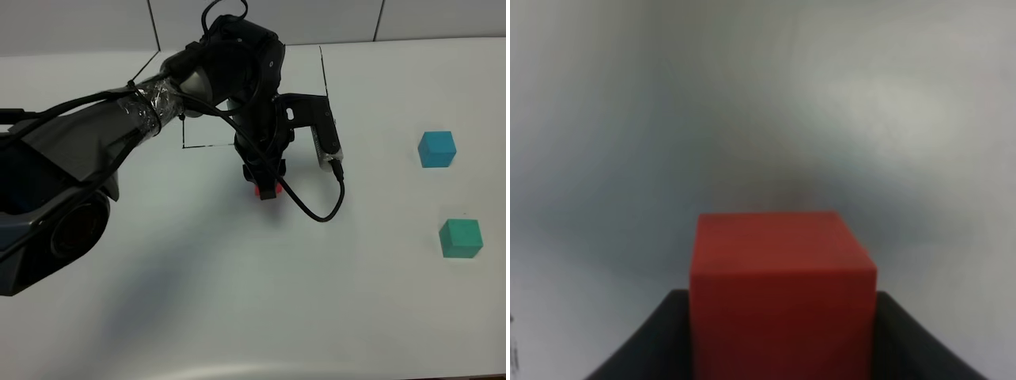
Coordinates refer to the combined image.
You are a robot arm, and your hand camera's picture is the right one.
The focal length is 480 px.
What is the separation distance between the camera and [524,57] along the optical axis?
16.5 cm

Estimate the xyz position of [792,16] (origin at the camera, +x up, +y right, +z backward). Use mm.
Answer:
(55, 10, -155)

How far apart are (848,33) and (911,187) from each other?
0.057 meters

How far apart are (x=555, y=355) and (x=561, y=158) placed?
3.57 inches

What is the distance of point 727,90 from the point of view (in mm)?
163

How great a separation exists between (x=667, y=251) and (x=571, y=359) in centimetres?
7.3

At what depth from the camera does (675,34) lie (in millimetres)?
158

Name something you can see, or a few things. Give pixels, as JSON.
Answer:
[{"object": "red cube", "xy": [779, 292]}]

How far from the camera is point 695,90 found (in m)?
0.164

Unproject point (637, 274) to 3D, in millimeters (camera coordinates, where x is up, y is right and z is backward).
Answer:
(-35, -49, -191)

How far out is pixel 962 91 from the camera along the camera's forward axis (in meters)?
0.162

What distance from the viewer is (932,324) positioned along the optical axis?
7.54 inches

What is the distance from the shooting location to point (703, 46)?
0.522 feet

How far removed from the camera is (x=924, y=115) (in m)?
0.165

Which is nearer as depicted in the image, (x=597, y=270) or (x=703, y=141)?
(x=703, y=141)

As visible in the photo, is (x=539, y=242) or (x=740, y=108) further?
(x=539, y=242)

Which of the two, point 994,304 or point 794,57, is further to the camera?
point 994,304

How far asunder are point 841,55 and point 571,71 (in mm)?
91
